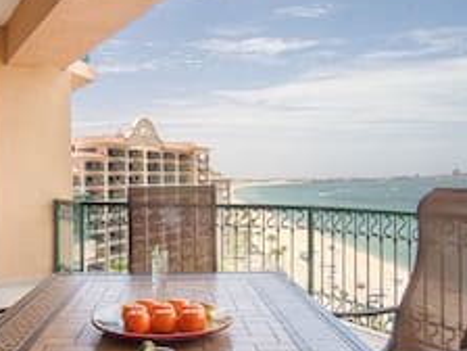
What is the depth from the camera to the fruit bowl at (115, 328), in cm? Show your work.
Edges: (90, 321), (232, 324)
Real size across the line of sight ≈ 36.4 cm
Apparent size = √((232 − 90)² + (324 − 321)²) = 142 px
Focal length ≈ 570 px
Depth = focal length × real size / apparent size = 570 × 36.4 / 142 = 146.1 cm
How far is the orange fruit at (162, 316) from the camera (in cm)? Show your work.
Edges: (164, 302), (164, 334)
Real size across the line of sight ≈ 7.6 cm
Apparent size = 334 − 302 = 32 px
Depth = focal length × real size / apparent size = 570 × 7.6 / 32 = 135.4 cm
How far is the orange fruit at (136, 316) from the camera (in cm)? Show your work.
Edges: (136, 303), (136, 334)
Real size across the line of sight ≈ 7.5 cm
Apparent size = 334 − 303 = 31 px
Depth = focal length × real size / apparent size = 570 × 7.5 / 31 = 137.9 cm
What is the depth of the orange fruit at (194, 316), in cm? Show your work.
Edges: (178, 317), (207, 317)
Real size across the line of sight ≈ 7.3 cm
Apparent size = 207 − 178 = 29 px
Depth = focal length × real size / apparent size = 570 × 7.3 / 29 = 143.5 cm
